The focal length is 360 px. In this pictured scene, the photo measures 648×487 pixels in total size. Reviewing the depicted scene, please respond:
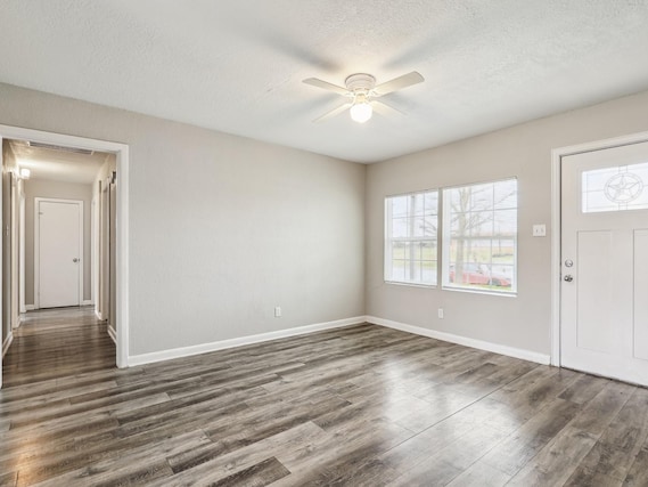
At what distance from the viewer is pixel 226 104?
11.2 feet

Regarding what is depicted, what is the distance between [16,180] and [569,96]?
717 centimetres

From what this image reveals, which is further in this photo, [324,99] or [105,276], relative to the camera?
[105,276]

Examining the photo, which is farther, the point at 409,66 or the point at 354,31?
the point at 409,66

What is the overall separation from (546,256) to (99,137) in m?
4.62

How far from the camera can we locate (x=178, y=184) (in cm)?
393

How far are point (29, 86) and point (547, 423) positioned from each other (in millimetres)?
4833

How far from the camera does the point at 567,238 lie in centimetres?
353

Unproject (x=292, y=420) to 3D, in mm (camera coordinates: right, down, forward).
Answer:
(-222, 1239, 2503)

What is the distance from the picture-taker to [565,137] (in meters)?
3.52

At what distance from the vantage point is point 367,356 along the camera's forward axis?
3945 millimetres

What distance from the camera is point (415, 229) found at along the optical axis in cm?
512

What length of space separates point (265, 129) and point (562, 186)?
3.22m

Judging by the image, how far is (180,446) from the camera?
2170mm

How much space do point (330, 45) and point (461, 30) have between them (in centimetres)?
84

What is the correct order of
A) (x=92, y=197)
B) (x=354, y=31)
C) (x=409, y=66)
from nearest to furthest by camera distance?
1. (x=354, y=31)
2. (x=409, y=66)
3. (x=92, y=197)

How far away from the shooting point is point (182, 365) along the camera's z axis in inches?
144

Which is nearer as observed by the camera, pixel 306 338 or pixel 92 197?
pixel 306 338

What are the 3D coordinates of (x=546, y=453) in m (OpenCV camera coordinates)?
(1.31, 1.23, 2.08)

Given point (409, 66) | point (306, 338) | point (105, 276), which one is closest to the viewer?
point (409, 66)

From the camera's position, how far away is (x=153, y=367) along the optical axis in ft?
11.8

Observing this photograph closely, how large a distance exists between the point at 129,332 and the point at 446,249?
382 centimetres

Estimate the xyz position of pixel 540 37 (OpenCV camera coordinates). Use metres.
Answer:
(1.40, -1.33, 2.28)
